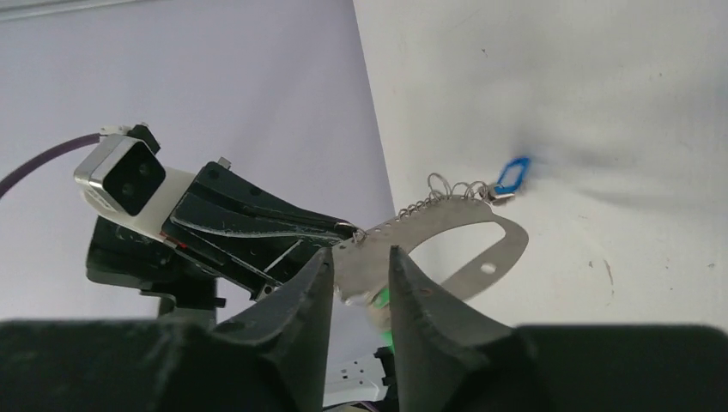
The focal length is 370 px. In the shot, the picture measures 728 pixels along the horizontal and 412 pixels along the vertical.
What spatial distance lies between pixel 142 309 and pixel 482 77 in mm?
827

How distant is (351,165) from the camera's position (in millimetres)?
842

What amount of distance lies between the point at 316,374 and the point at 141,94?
80.0 cm

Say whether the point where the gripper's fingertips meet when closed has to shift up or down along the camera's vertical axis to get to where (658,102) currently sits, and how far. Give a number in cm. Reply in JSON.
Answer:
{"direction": "up", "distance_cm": 7.4}

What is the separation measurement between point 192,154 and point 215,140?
0.056 m

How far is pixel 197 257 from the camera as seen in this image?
0.884 feet

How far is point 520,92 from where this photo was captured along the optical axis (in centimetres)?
30.4

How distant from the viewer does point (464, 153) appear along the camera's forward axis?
432mm

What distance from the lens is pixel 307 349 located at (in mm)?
79

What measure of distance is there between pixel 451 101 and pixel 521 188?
0.492 feet

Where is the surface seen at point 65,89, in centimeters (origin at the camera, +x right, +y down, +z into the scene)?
(-56.0, -22.4, 68.8)

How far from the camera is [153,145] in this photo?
0.261m

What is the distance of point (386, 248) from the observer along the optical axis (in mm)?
226

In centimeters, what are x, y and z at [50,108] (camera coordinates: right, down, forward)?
(-59.0, -18.9, 68.9)

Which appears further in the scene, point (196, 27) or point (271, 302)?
point (196, 27)

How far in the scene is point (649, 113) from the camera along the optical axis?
0.200 m

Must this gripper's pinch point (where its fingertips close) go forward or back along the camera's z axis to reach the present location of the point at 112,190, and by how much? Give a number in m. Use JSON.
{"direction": "forward", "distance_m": 0.080}

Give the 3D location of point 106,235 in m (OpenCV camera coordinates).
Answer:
(-0.205, 0.021, 0.291)

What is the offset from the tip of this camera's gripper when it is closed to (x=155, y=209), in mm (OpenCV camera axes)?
(-144, -17, 106)

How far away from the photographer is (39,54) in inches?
26.29

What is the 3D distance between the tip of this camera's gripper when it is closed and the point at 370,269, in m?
0.070

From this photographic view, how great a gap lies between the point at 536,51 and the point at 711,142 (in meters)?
0.136

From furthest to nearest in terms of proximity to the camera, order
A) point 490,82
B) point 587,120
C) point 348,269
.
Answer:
point 490,82
point 587,120
point 348,269

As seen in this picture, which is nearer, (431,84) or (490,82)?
(490,82)

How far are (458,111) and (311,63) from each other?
462 mm

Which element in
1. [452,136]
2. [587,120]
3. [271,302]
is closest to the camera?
[271,302]

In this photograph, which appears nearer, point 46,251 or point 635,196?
point 635,196
